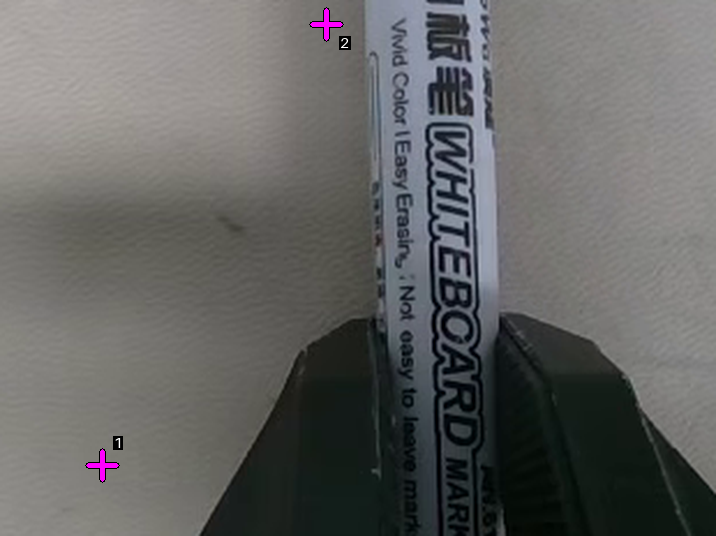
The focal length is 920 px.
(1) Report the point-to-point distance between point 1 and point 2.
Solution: 0.059 m
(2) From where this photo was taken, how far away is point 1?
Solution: 0.108 m
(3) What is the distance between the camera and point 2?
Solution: 0.109 m
